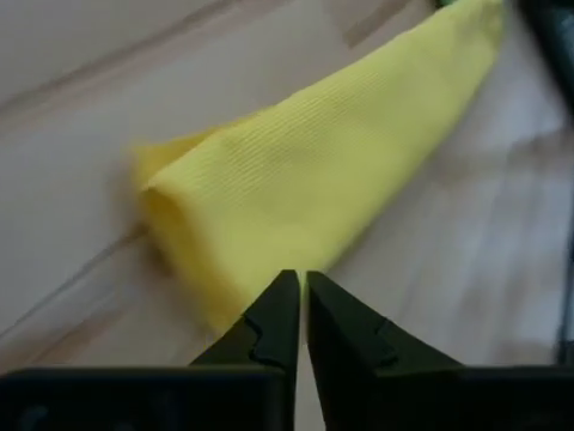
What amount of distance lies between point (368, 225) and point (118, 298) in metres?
0.140

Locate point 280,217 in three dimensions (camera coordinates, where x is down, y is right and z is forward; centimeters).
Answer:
(0.1, -0.3, 15.8)

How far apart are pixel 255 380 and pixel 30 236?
109 millimetres

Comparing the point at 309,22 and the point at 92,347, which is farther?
the point at 309,22

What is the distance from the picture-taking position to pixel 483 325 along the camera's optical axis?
27.9 cm

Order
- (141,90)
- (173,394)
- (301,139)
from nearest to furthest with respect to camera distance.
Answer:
(173,394) → (141,90) → (301,139)

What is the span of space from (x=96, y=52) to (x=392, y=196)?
6.33 inches

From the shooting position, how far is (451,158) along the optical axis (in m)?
0.305

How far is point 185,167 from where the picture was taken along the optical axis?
0.132 meters

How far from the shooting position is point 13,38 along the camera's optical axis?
0.399 feet

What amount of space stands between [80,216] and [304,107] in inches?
4.09

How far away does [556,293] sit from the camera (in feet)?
1.257

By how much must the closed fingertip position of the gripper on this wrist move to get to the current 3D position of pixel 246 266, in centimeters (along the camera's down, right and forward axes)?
(-0.1, -1.9, 3.4)

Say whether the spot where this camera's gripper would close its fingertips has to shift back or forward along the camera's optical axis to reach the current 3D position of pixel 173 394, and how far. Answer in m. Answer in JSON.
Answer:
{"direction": "back", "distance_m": 0.076}

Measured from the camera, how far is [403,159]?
8.97 inches

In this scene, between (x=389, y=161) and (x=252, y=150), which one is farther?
(x=389, y=161)

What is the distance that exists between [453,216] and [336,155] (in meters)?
0.143

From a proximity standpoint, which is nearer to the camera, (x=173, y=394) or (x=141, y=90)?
(x=173, y=394)

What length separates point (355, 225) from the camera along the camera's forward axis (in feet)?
0.625

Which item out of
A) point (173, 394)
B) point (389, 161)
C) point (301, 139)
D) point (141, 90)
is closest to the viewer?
point (173, 394)

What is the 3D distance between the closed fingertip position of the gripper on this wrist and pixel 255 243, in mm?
43

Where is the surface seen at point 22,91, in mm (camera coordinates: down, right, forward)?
(-40, -86, 120)

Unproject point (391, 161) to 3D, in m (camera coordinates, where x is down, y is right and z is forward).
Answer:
(-0.030, 0.058, 0.218)

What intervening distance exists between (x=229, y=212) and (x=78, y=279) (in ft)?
0.179

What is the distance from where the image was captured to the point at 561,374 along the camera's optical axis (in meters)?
0.036

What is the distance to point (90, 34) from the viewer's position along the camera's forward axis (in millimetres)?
139

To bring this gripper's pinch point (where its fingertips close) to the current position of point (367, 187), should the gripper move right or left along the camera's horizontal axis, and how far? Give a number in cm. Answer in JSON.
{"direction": "right", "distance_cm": 3.6}
